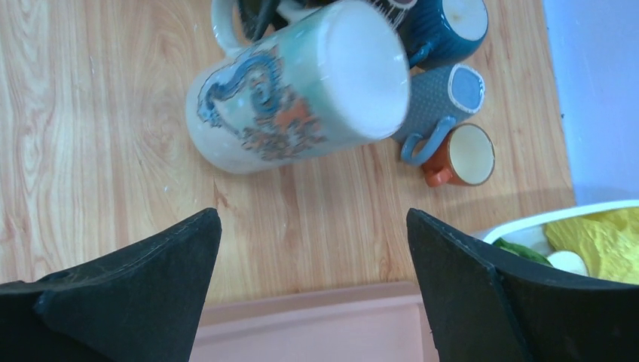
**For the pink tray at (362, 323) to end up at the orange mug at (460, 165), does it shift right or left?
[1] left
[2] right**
2

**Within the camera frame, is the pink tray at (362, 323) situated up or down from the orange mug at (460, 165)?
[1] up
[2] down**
2

